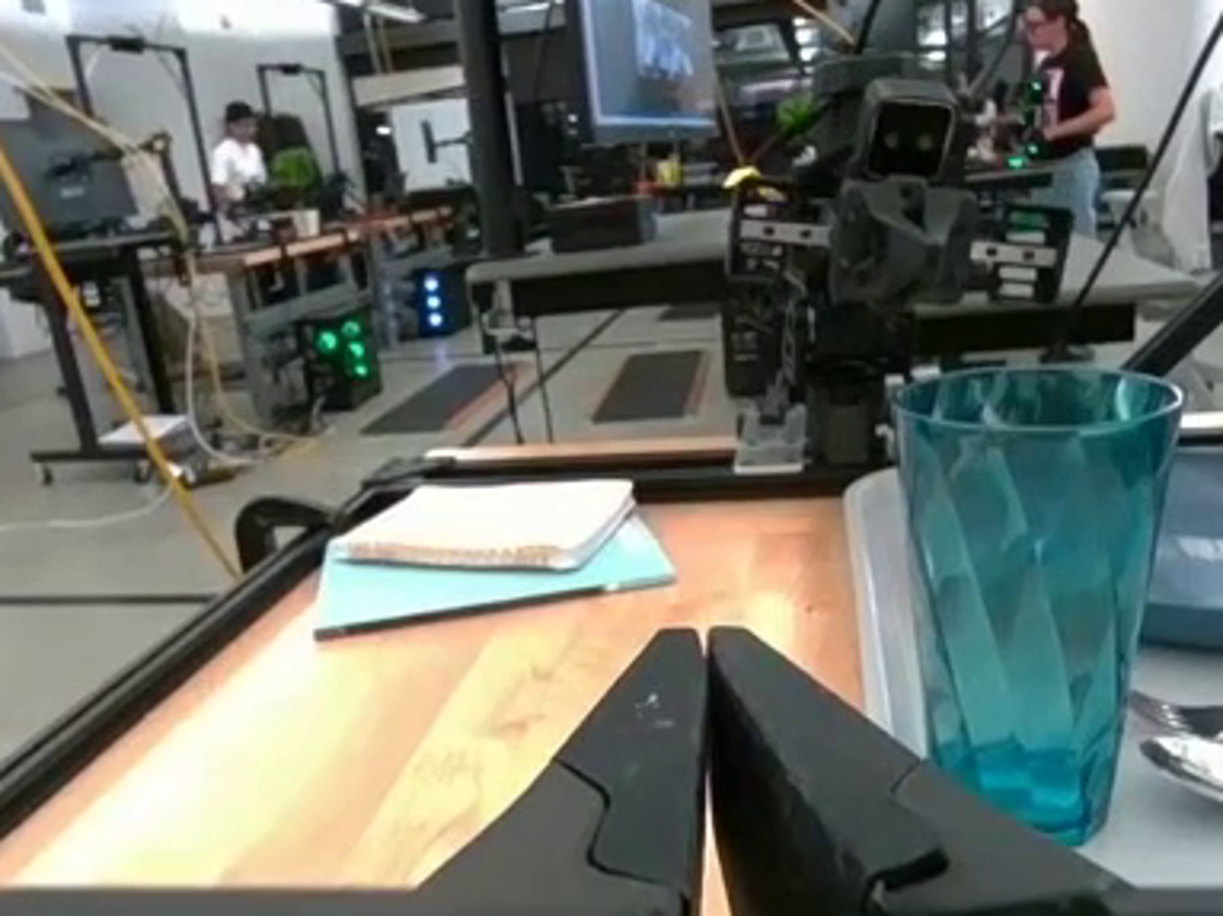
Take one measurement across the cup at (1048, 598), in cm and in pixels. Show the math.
Physical size: about 7.4 cm
Edges: (912, 574), (1141, 616)
Size in the image = sqrt((1141 - 912)^2 + (616 - 574)^2) = 233 px
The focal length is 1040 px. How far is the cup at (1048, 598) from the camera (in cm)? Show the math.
Depth = focal length * physical size / size in the image = 1040 * 7.4 / 233 = 33.0 cm
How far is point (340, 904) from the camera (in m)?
0.036
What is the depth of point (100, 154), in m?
4.515
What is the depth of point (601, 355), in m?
5.421
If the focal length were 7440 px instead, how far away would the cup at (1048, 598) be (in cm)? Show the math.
Depth = focal length * physical size / size in the image = 7440 * 7.4 / 233 = 236.3 cm
